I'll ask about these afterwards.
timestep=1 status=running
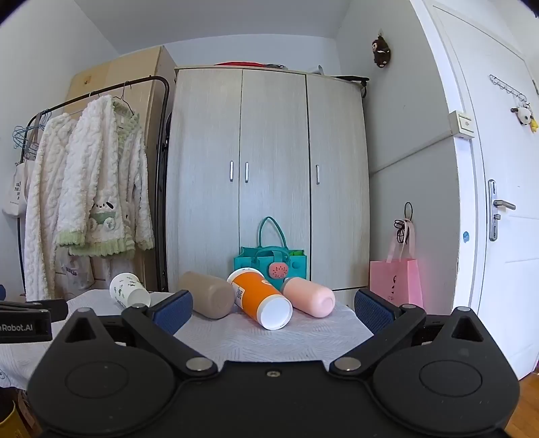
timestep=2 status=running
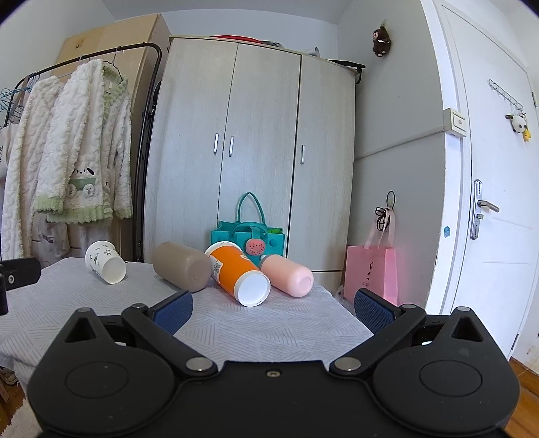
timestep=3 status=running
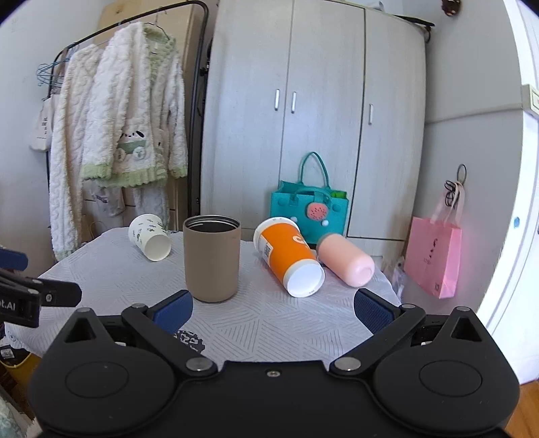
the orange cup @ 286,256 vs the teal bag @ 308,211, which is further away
the teal bag

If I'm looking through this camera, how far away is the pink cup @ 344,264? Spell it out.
fifteen inches

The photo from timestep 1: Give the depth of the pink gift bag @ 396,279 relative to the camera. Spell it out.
thirty-seven inches

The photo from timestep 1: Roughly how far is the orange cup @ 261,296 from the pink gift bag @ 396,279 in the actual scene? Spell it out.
thirty inches

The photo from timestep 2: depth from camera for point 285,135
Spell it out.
forty-six inches

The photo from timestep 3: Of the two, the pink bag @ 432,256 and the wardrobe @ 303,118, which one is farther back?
the wardrobe

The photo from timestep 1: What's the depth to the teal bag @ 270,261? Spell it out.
thirty-nine inches

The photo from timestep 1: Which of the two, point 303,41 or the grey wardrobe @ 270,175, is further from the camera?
point 303,41

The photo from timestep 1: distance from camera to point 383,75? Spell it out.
forty-one inches

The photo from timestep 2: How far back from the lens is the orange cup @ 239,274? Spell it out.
fifteen inches

